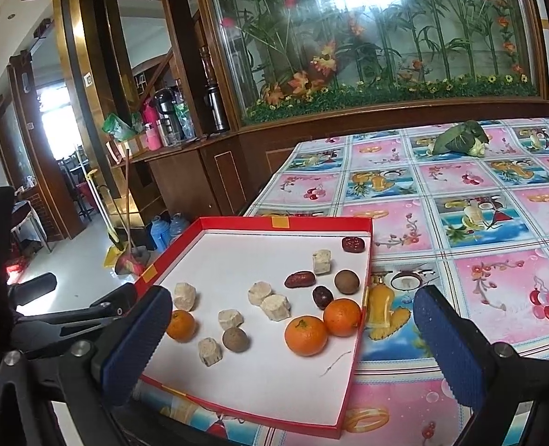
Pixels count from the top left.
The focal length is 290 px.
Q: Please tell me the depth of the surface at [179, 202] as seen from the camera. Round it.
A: I'd say 1.8 meters.
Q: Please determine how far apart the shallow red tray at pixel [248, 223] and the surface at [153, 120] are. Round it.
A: Around 1.7 meters, point to point.
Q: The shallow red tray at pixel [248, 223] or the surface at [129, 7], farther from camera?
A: The surface at [129, 7] is deeper.
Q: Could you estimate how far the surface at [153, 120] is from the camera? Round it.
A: Looks like 1.8 meters.
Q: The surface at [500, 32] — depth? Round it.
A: Around 0.9 meters.
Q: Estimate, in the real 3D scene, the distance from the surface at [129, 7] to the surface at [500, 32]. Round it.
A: Approximately 4.5 meters.
